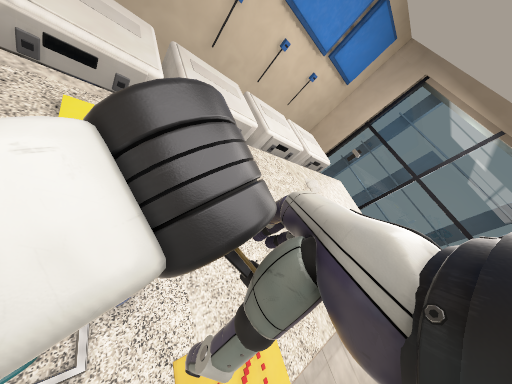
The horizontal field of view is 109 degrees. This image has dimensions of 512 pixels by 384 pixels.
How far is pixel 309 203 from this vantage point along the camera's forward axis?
10.1 centimetres

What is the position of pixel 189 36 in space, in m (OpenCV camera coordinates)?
(-0.821, -1.921, 2.268)

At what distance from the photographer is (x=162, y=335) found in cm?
49.9

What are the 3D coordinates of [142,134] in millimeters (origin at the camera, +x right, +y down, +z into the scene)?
(-39, -20, 62)

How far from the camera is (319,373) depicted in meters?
1.819

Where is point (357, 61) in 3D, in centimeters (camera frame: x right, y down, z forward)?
(179.5, -230.8, 324.7)

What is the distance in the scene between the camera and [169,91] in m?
0.066

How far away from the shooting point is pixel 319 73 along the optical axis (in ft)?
10.939

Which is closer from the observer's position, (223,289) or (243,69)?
(223,289)

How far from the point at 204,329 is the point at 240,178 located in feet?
2.223

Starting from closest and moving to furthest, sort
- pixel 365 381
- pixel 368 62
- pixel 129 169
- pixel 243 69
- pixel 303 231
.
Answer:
pixel 129 169 → pixel 303 231 → pixel 365 381 → pixel 243 69 → pixel 368 62

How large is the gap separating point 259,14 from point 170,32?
1124 millimetres

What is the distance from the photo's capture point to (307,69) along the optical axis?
318.6 cm

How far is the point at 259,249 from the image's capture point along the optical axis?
0.921 metres

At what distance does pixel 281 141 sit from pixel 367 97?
119.02 inches

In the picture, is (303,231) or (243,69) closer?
(303,231)

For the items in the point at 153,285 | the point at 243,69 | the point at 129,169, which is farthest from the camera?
the point at 243,69

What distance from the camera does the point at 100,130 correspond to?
2.50 inches

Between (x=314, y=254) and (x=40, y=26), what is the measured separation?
1396 millimetres

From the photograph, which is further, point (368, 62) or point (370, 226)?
point (368, 62)

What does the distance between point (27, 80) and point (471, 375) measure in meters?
1.115

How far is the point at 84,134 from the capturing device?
0.057 m

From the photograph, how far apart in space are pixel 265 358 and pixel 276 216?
2.448ft
